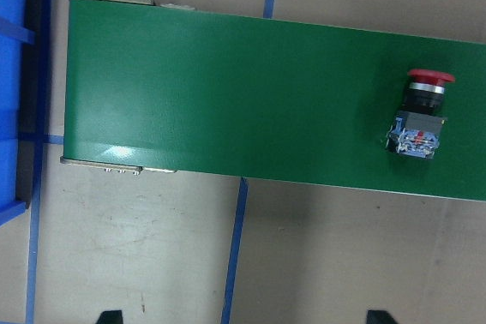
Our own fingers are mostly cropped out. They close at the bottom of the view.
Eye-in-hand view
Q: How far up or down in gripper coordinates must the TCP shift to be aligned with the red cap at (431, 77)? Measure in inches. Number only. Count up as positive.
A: 4.9
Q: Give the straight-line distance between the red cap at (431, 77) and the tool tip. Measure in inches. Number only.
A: 12.2
